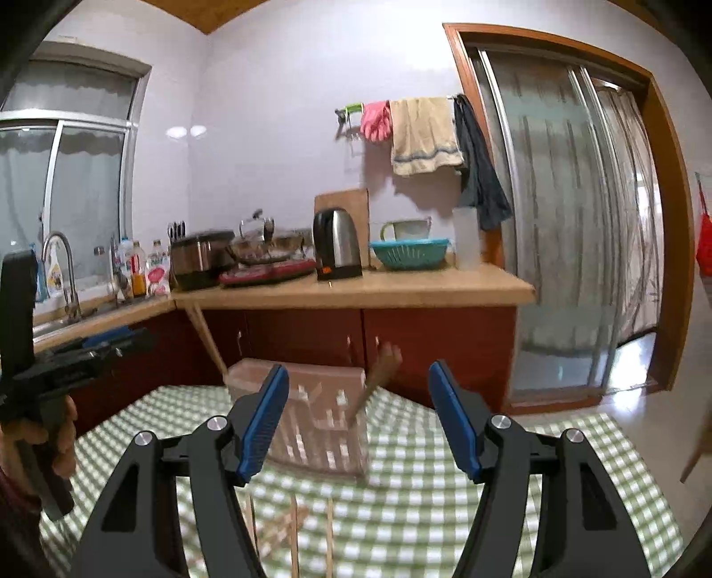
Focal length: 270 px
[request] How much distance separates the camera from point (394, 521) (centimeters)? Roughly is fine.
[reply] ~23 cm.
[request] Find the depth of point (306, 519). (in centimeters) Roughly is fine.
[reply] ~24 cm.
[request] Quick one: how much further out is point (533, 197) than point (413, 447) (centimeters)? Roughly is fine.
[reply] ~79 cm.
[request] Is point (502, 273) nearer the camera than point (520, 325), or is it the reverse?
[reply] Point (502, 273).
